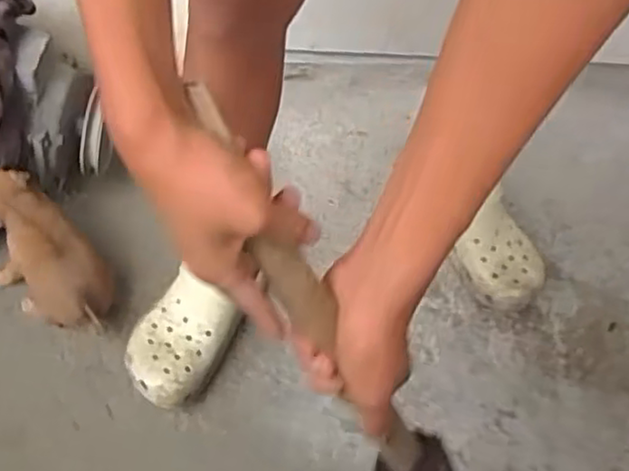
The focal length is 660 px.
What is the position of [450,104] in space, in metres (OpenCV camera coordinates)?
(0.062, -0.064, 0.349)

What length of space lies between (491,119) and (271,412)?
556 millimetres

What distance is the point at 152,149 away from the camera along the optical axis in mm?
302

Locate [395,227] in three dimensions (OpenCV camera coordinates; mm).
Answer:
(39, -4, 378)

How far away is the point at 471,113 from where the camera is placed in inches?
13.35

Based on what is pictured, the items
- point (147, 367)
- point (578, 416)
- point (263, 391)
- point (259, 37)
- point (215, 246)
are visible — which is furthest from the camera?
point (578, 416)

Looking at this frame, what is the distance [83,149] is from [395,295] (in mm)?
552

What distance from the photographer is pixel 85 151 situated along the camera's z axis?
2.634 feet

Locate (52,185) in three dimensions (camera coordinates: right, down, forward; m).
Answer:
(-0.371, -0.071, 0.887)

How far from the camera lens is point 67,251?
0.716 m

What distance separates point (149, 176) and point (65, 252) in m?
0.456

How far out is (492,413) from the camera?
88.3 centimetres

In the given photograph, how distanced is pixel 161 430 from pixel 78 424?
98 mm

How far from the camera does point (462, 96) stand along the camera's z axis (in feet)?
1.116

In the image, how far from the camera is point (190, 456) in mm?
749

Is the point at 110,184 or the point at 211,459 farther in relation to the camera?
the point at 110,184

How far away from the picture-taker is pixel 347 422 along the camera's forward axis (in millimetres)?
815

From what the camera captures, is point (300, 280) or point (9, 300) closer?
point (300, 280)

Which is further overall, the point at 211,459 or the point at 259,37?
the point at 211,459

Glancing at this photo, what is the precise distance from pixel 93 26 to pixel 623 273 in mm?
967

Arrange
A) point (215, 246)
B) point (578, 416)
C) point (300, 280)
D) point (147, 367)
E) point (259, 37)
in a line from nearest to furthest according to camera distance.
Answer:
point (215, 246)
point (300, 280)
point (259, 37)
point (147, 367)
point (578, 416)

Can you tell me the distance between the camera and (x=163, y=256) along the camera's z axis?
863 mm

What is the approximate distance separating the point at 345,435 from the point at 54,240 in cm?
41.2
